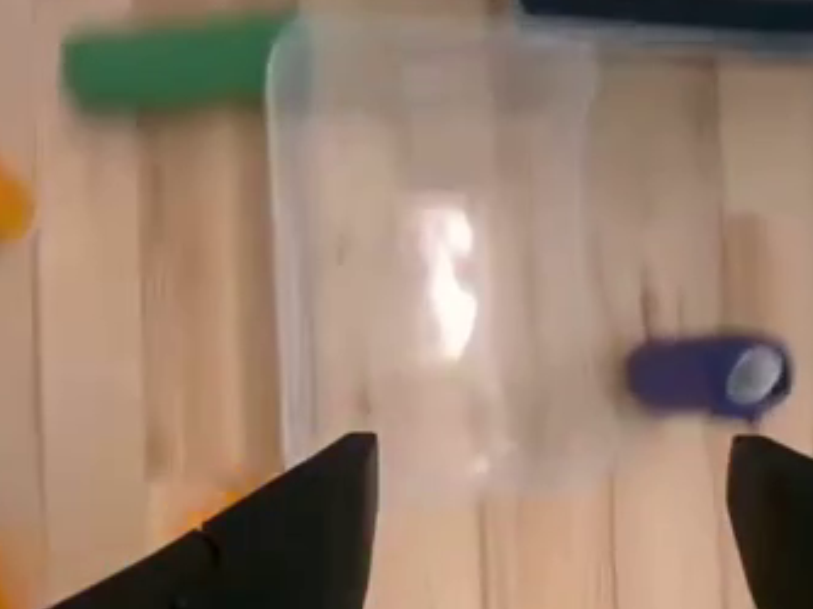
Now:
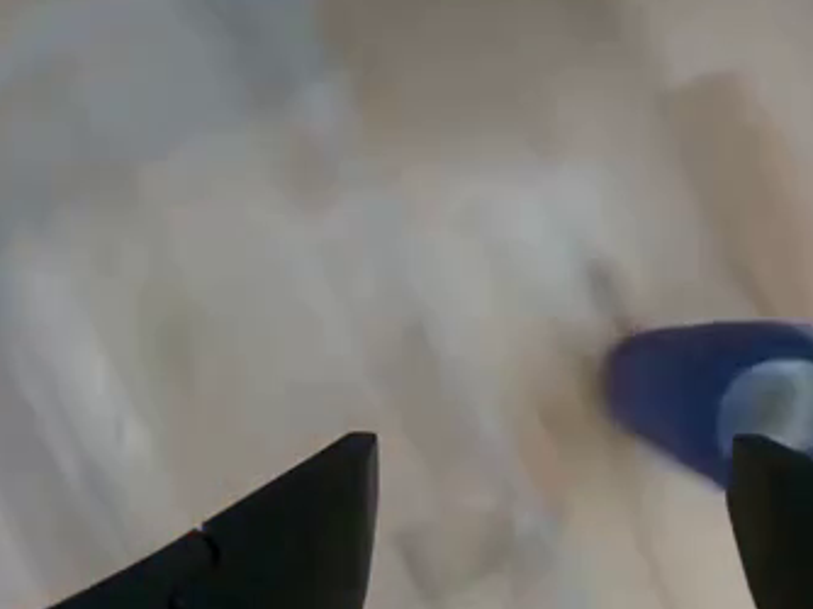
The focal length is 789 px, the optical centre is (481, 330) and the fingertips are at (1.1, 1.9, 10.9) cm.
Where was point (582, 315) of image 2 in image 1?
[632, 323]
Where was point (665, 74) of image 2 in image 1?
[726, 205]
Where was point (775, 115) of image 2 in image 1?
[775, 252]
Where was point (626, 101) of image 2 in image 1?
[700, 210]
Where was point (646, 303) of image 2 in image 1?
[668, 327]
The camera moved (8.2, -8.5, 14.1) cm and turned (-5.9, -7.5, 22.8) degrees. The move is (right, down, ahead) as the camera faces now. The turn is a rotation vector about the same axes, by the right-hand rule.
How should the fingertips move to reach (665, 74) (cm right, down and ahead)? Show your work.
Same point in image 1: (726, 205)
Lens distortion: small
Without the rotation = (726, 205) rotated by (5.9, 7.5, -22.8) degrees = (760, 0)
Parallax in x = 760 - 665 = 95 px
Pixels from centre = 760 - 481 = 279 px
Depth = (focal length * move right - pixels from centre * move ahead) / parallax = (789 * 8.2 - 279 * 14.1) / 95 = (6469.8 - 3933.9) / 95 = 2535.9 / 95 = 26.7 cm
Right of the camera = (x - centre x) * depth / focal length = (665 - 481) * 26.7 / 789 = 6.2 cm
Down from the camera = (y - centre y) * depth / focal length = (74 - 330) * 26.7 / 789 = -8.7 cm
From the fingertips = (right, down, depth) - fingertips = (6.2, -8.7, 26.7) - (1.1, 1.9, 10.9) = (5.1, -10.6, 15.8) cm
Between the fingers? no
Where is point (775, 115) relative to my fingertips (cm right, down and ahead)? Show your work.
Same point in image 1: (775, 252)
Lens distortion: small
Without the rotation = (775, 252) rotated by (5.9, 7.5, -22.8) degrees = (830, 25)
Parallax in y = 25 - 115 = -90 px
Pixels from centre = 25 - 330 = -305 px
Depth = (focal length * move down - pixels from centre * move ahead) / parallax = (789 * (-8.5) - (-305) * 14.1) / (-90) = (-6706.5 - (-4300.5)) / (-90) = -2406 / (-90) = 26.7 cm
Right of the camera = (x - centre x) * depth / focal length = (775 - 481) * 26.7 / 789 = 9.9 cm
Down from the camera = (y - centre y) * depth / focal length = (115 - 330) * 26.7 / 789 = -7.3 cm
From the fingertips = (right, down, depth) - fingertips = (9.9, -7.3, 26.7) - (1.1, 1.9, 10.9) = (8.8, -9.2, 15.8) cm
Between the fingers? no
